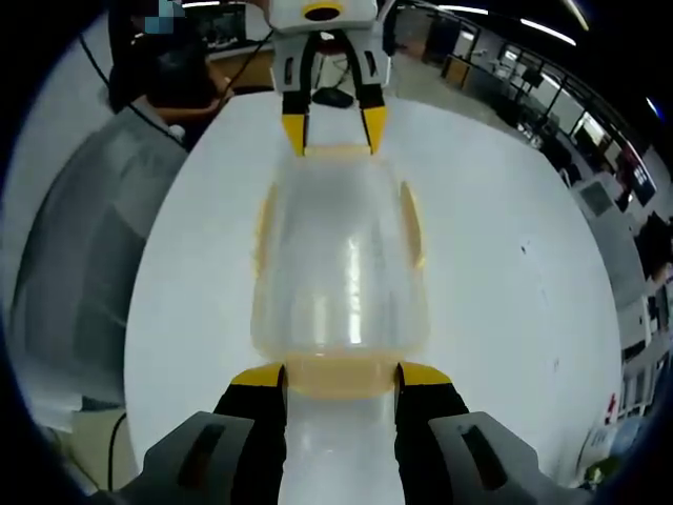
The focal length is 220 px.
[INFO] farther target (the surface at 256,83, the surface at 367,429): the surface at 256,83
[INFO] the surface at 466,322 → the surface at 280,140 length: 15.6 in
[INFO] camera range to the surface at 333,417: 6.6 in
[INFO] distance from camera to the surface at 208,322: 7.7 in
